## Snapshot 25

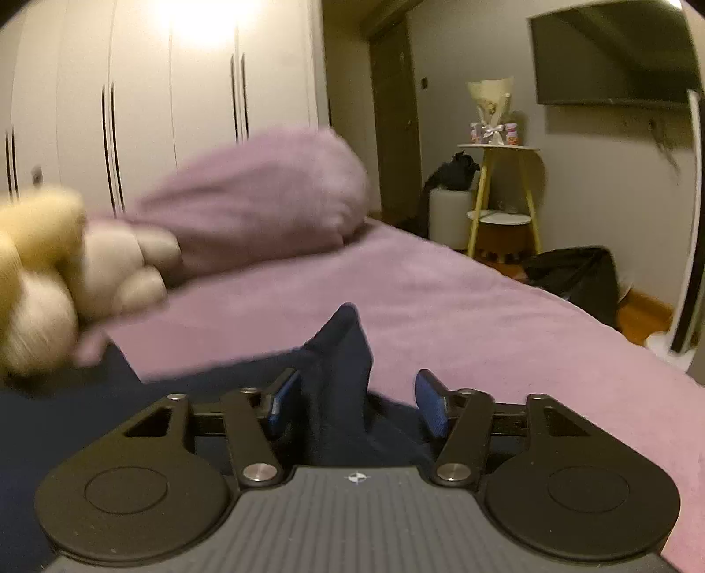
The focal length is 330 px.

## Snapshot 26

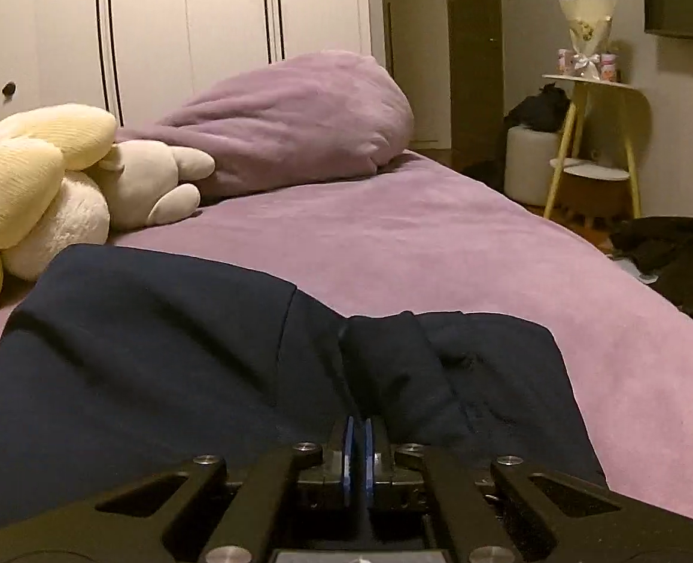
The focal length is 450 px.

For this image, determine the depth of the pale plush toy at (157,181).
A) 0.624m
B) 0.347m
A) 0.624m
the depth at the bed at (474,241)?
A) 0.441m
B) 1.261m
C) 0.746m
A) 0.441m
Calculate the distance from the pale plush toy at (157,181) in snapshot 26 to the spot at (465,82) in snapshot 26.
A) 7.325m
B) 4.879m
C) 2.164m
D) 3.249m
D) 3.249m
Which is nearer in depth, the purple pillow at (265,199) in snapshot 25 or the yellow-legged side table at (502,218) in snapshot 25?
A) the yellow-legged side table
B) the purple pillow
B) the purple pillow
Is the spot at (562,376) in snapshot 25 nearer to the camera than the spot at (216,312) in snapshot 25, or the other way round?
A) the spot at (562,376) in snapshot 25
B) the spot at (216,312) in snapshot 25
A) the spot at (562,376) in snapshot 25
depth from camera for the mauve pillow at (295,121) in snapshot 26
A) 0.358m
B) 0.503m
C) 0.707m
C) 0.707m
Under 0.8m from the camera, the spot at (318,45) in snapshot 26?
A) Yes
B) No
B) No
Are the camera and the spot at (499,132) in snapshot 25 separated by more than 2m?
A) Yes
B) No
B) No
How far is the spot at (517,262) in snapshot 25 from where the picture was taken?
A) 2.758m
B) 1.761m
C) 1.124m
B) 1.761m
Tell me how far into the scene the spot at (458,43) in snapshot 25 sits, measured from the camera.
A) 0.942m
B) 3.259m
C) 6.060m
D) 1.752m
D) 1.752m
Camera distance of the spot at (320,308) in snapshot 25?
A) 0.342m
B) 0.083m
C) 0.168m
A) 0.342m
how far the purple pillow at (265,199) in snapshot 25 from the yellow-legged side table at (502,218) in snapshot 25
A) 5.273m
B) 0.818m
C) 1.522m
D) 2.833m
C) 1.522m
